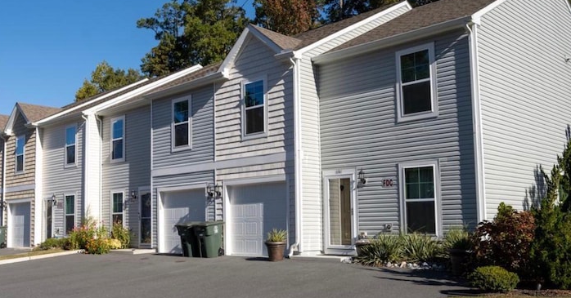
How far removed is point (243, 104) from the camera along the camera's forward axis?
19104 mm

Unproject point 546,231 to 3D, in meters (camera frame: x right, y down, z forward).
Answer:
(4.38, 1.39, 11.43)

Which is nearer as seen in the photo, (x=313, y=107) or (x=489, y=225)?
(x=489, y=225)

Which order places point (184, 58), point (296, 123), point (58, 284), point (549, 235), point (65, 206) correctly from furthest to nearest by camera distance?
point (184, 58), point (65, 206), point (296, 123), point (58, 284), point (549, 235)

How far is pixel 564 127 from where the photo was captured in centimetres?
1959

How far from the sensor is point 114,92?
30.8 meters

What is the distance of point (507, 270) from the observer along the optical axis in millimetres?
12105

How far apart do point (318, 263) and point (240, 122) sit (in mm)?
5289

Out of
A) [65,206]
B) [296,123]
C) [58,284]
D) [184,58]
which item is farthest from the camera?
[184,58]

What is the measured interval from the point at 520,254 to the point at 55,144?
2100 cm

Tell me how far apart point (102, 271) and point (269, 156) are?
5.33 metres

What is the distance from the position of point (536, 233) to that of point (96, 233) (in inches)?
628

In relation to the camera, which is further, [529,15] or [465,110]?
[529,15]

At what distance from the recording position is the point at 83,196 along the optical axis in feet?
82.6

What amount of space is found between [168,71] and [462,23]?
29.8 metres

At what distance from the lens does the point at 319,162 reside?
17.9m

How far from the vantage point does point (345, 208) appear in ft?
57.0

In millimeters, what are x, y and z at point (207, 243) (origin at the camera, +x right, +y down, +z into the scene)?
(-2229, 2702, 18783)

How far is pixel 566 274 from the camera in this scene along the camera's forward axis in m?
11.1

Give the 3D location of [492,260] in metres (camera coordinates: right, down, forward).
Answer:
(3.80, 2.06, 12.42)

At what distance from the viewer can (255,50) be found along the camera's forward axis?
62.0 ft

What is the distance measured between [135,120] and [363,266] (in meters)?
12.4

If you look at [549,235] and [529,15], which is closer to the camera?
[549,235]
